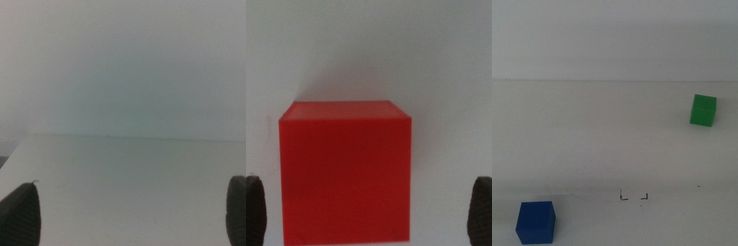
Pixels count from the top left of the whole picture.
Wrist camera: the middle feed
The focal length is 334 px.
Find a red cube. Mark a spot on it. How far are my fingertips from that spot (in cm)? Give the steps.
Where the fingertips would meet: pixel (364, 207), depth ≈ 11.9 cm
Red cube: pixel (345, 172), depth ≈ 12.1 cm
Ahead = object depth − fingertip depth = 12.1 − 11.9 = 0.2 cm
Right of the fingertips ≈ -0.7 cm
Down from the fingertips ≈ -1.2 cm
Total distance = √(ahead² + right² + down²) = √(0.2² + (-0.7)² + (-1.2)²) = 1.4 cm
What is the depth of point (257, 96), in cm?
16.4
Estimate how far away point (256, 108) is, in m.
0.165
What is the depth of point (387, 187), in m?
0.123
